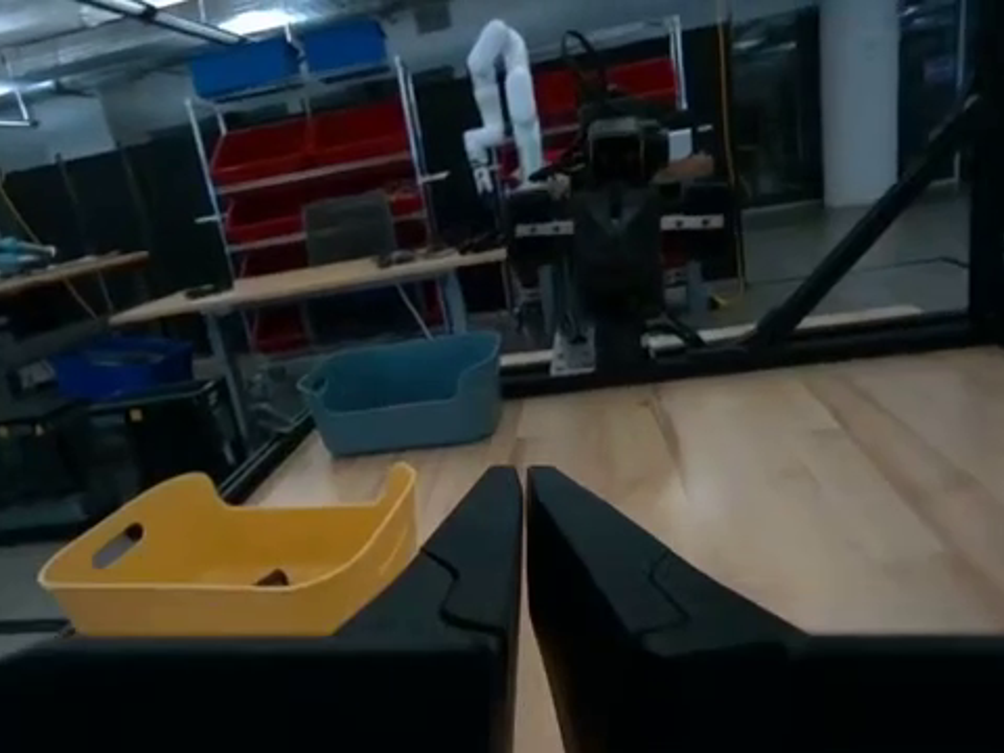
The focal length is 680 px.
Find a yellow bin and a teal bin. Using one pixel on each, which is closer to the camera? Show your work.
Yellow bin: pixel (193, 565), depth ~ 48.2 cm
Teal bin: pixel (417, 379), depth ~ 77.5 cm
Compare the depths: 48.2 < 77.5
Answer: yellow bin
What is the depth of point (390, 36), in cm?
365.6
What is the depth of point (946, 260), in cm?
384.9
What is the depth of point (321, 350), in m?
3.59
